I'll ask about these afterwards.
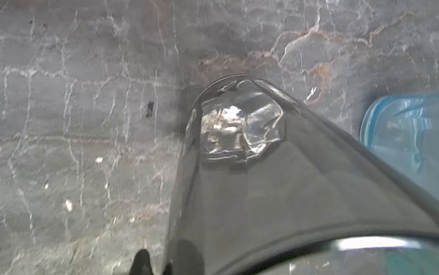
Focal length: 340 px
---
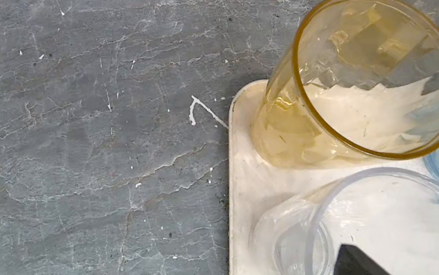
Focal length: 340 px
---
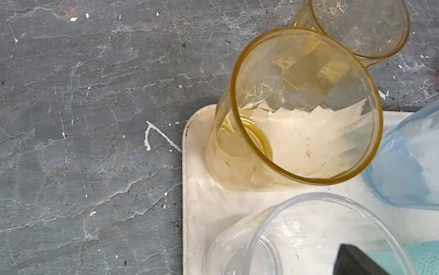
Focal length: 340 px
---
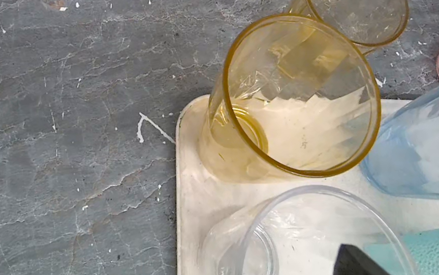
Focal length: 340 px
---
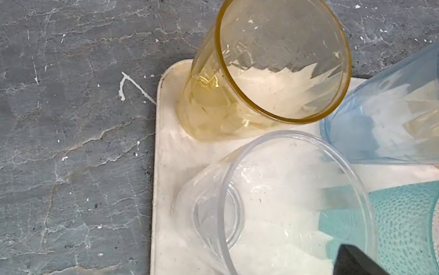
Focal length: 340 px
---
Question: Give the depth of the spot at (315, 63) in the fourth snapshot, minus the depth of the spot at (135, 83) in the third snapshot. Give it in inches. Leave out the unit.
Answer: -4.1

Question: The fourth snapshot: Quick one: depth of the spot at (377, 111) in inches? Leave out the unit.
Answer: 7.4

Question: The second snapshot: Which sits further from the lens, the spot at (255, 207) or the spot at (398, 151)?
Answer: spot at (255, 207)

